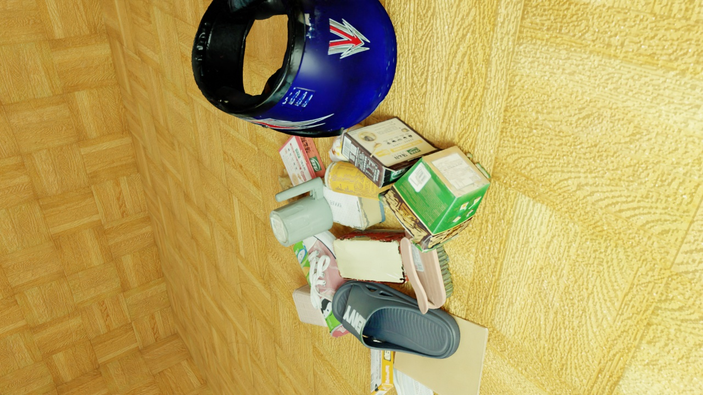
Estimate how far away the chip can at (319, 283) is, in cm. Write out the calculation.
Edge pixels: (311, 237), (343, 335)
True size parallel to the image plane ~ 23.6 cm
Size in pixels = sqrt((343 - 311)**2 + (335 - 237)**2) = 103 px
Focal length ~ 500 px
Distance from the camera = focal length * true size / size in pixels = 500 * 23.6 / 103 = 114.6 cm
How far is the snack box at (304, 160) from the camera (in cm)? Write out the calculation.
Edge pixels: (292, 135), (310, 179)
True size parallel to the image plane ~ 10.5 cm
Size in pixels = sqrt((310 - 292)**2 + (179 - 135)**2) = 48 px
Distance from the camera = focal length * true size / size in pixels = 500 * 10.5 / 48 = 109.4 cm
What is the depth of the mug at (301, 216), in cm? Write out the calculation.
Edge pixels: (270, 225), (327, 202)
True size parallel to the image plane ~ 12.3 cm
Size in pixels = sqrt((327 - 270)**2 + (225 - 202)**2) = 61 px
Distance from the camera = focal length * true size / size in pixels = 500 * 12.3 / 61 = 100.8 cm
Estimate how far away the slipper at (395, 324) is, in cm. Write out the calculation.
Edge pixels: (334, 295), (456, 350)
True size parallel to the image plane ~ 24.3 cm
Size in pixels = sqrt((456 - 334)**2 + (350 - 295)**2) = 134 px
Distance from the camera = focal length * true size / size in pixels = 500 * 24.3 / 134 = 90.7 cm
